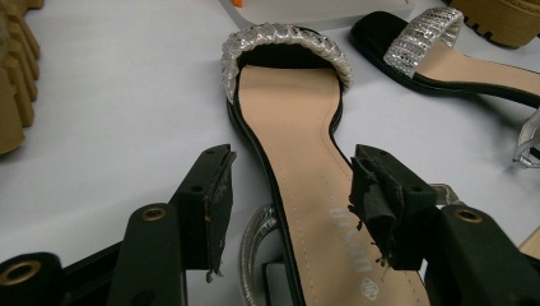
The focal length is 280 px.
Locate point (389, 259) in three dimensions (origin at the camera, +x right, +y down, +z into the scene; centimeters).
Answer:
(3.4, 3.0, 7.8)

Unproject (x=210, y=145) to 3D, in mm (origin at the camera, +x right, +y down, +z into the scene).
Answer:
(-38, -5, 175)

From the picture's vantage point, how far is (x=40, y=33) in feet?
0.626

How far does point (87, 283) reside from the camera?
0.207ft

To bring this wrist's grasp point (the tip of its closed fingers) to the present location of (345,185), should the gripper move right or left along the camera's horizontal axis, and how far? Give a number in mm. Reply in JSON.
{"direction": "right", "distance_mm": 27}

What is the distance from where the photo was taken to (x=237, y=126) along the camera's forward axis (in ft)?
0.582

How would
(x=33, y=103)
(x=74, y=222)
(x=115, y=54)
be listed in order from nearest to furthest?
(x=74, y=222) < (x=33, y=103) < (x=115, y=54)

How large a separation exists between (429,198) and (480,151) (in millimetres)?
219

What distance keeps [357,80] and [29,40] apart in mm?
238

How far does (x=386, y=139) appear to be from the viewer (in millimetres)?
217

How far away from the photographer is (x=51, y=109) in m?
0.163

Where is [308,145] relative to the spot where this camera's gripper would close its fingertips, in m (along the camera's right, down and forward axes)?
(0.012, -0.012, 0.042)

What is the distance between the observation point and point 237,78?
191 mm

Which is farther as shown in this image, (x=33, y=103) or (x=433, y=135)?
(x=433, y=135)

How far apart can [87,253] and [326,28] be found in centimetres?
27.0

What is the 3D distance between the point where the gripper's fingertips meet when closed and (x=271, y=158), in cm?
2.8

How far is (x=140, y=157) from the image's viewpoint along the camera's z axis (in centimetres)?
16.0

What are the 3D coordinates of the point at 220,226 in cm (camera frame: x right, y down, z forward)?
(-1.5, 2.2, 8.3)

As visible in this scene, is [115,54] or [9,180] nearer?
[9,180]

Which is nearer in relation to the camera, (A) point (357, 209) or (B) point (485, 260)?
(B) point (485, 260)

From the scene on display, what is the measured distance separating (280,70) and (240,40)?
0.150 ft

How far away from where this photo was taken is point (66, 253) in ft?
0.414

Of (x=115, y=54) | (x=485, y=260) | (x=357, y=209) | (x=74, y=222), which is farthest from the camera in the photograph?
(x=115, y=54)

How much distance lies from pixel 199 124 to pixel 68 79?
8.8cm

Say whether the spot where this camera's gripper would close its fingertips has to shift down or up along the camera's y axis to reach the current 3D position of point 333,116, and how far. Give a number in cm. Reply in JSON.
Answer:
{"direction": "up", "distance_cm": 3.3}

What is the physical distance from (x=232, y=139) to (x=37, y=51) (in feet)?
0.451

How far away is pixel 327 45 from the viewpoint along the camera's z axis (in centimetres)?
18.7
